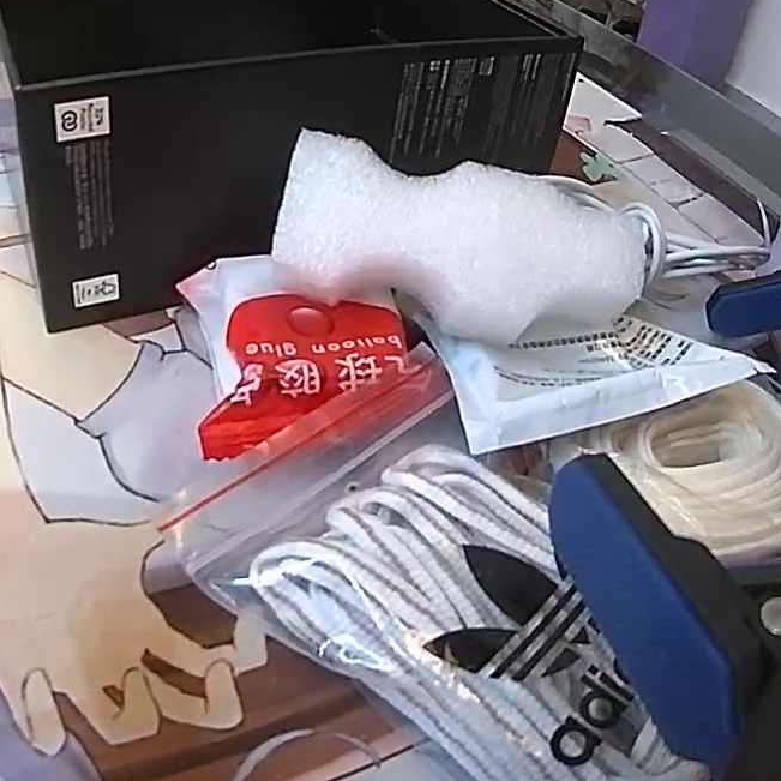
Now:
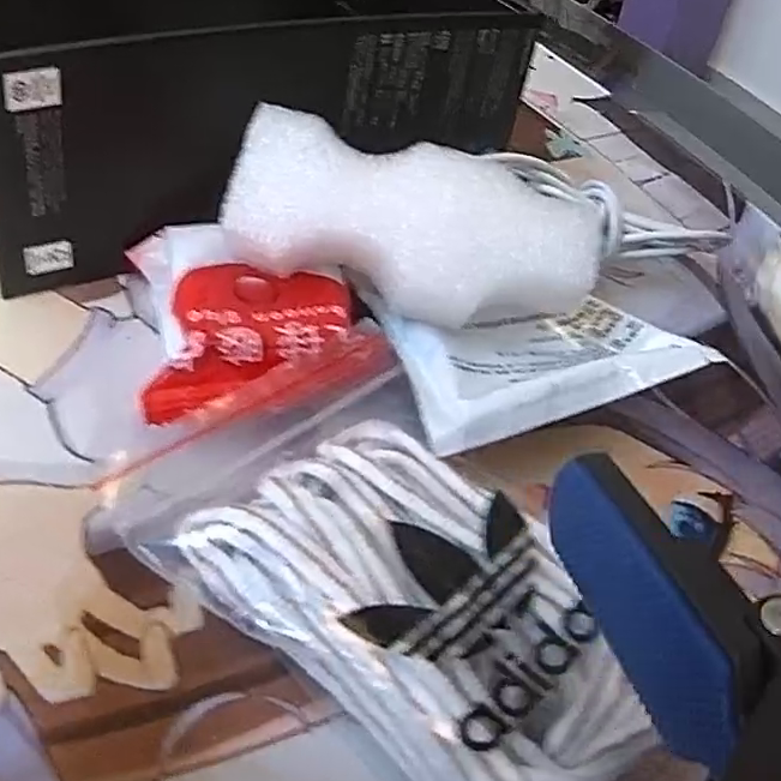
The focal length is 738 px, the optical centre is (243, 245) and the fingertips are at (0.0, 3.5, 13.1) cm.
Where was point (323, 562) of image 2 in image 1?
[402, 590]
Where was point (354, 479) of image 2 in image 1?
[423, 505]
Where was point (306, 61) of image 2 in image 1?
[349, 88]
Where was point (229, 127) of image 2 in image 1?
[274, 155]
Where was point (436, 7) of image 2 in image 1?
[478, 33]
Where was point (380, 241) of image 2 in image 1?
[431, 263]
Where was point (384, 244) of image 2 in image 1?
[434, 265]
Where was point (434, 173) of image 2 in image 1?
[480, 192]
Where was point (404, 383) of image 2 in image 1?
[455, 400]
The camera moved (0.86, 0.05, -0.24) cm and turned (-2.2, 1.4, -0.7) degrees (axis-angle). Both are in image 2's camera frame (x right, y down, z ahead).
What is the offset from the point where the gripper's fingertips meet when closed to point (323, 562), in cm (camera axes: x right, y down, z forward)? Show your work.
Match in image 1: (402, 590)
Lens distortion: too large to triangulate
Depth by eye ≈ 12.6 cm
Right of the camera ≈ 1.5 cm
Down from the camera ≈ 5.8 cm
From the fingertips = (right, down, depth) - fingertips = (1.5, 5.8, 12.6) - (0.0, 3.5, 13.1) = (1.5, 2.3, -0.5) cm
Between the fingers? no
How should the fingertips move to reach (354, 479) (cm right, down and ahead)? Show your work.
Match in image 1: (423, 505)
Lens distortion: too large to triangulate
Depth by eye ≈ 14.4 cm
Right of the camera ≈ 2.3 cm
Down from the camera ≈ 4.8 cm
From the fingertips = (right, down, depth) - fingertips = (2.3, 4.8, 14.4) - (0.0, 3.5, 13.1) = (2.3, 1.3, 1.3) cm
Between the fingers? maybe
